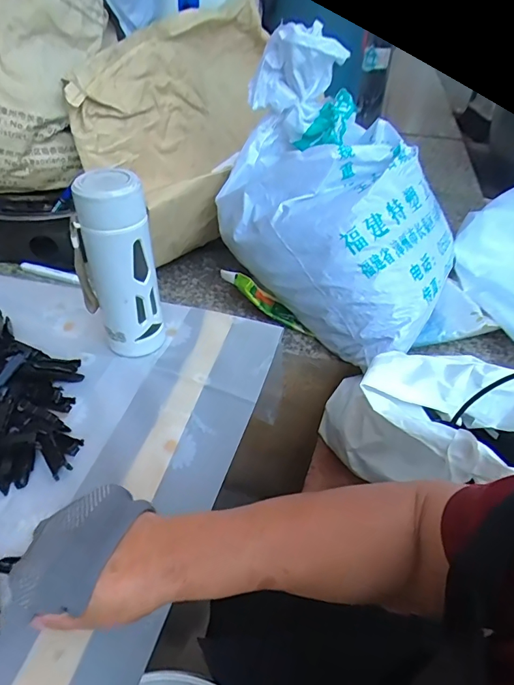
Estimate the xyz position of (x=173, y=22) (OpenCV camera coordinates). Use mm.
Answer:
(-159, -611, 873)

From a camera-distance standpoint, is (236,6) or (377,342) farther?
(236,6)

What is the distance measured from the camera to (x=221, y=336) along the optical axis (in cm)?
59.3

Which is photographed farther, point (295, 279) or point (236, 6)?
point (236, 6)

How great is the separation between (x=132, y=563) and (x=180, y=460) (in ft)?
0.507

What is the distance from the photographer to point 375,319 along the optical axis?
0.640m

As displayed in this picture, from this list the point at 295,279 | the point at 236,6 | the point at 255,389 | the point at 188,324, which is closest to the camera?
the point at 255,389

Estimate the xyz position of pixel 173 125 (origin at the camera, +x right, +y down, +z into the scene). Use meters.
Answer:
(-0.156, -0.406, 0.856)

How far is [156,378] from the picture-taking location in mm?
538

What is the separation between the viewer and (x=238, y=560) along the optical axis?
32.4 centimetres

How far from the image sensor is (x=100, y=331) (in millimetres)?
588

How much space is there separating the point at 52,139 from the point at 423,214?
0.597 metres

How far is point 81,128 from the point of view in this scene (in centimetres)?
72.2

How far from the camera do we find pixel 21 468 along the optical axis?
43.6 centimetres

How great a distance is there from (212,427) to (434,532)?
0.246 metres

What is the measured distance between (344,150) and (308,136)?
0.116 metres

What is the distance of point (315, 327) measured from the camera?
0.709 metres

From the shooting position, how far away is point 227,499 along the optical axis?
0.991 meters

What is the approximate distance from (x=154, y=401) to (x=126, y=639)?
0.230 meters

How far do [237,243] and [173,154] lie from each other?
28.4 centimetres

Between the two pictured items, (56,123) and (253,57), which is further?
(253,57)

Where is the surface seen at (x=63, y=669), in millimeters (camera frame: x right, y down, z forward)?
(-137, 232, 325)

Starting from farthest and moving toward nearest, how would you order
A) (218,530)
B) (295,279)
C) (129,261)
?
(295,279), (129,261), (218,530)
